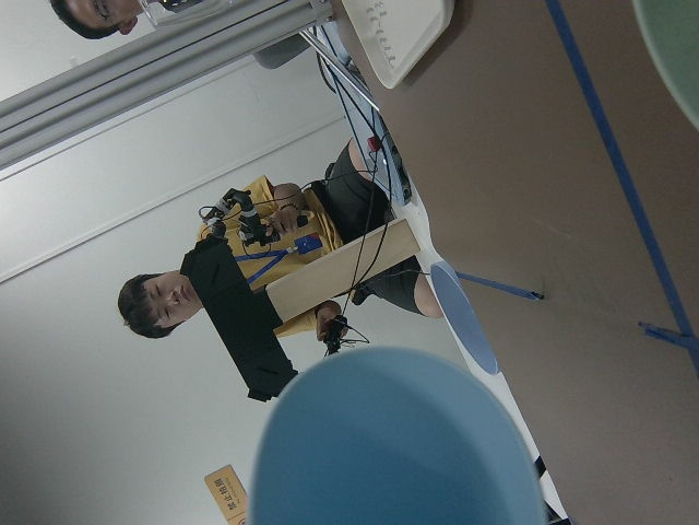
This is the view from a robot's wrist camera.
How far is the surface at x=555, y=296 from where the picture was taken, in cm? 43.4
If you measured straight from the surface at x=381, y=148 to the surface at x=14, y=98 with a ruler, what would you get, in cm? 62.5
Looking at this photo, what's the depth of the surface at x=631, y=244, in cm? 30.0
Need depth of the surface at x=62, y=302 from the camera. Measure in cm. 241.8
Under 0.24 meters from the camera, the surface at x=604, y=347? No.
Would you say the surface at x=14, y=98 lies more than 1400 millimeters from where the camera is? No.
